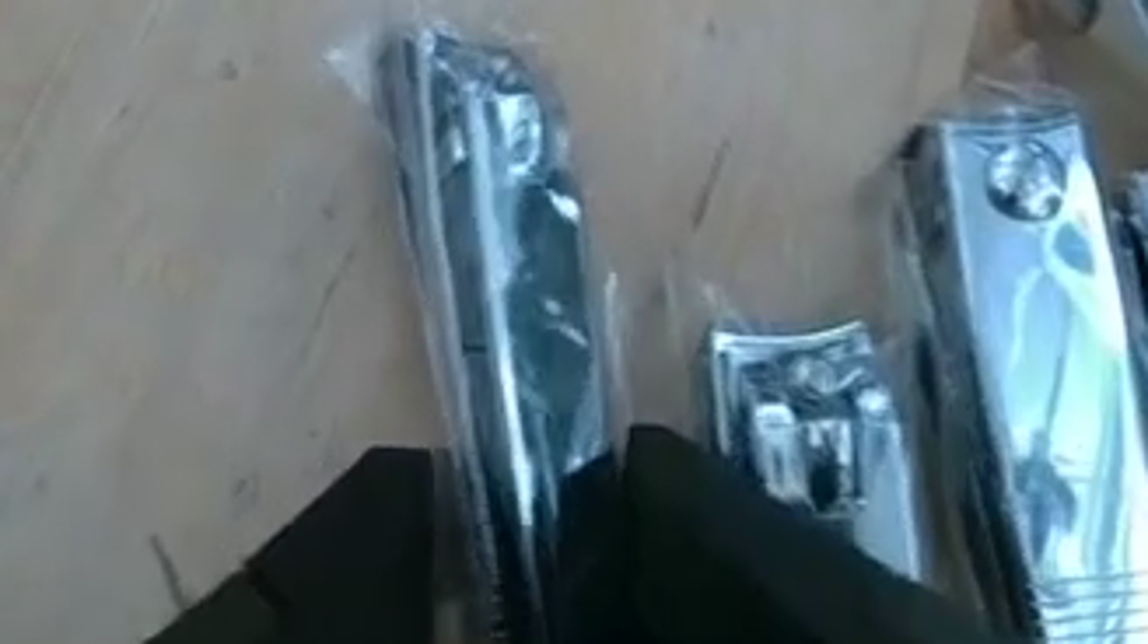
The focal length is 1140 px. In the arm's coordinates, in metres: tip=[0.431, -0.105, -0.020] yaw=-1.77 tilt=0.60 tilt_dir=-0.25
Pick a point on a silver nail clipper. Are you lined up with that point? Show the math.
Silver nail clipper: pixel (1142, 19)
Going straight down, the gripper lands at: (520, 468)
Gap right in the image ≈ 0.055 m
Gap up in the image ≈ 0.038 m
Image right, in the arm's axes = (cos(yaw), sin(yaw)) = (cos(-1.77), sin(-1.77)) = (-0.198, -0.980)
Image up, in the arm's axes = (-sin(yaw), cos(yaw)) = (0.980, -0.198)
Move = gap right · image right + gap up · image up = 0.055 · (-0.198, -0.980) + 0.038 · (0.980, -0.198) = (0.026, -0.061) m
New position = tip + move = (0.431, -0.105) + (0.026, -0.061) = (0.457, -0.166) m
Length of the move = √(0.026² + (-0.061)²) = 0.066 m
Lined up (within 0.02 m)? 0.066 ≥ 0.02, so no
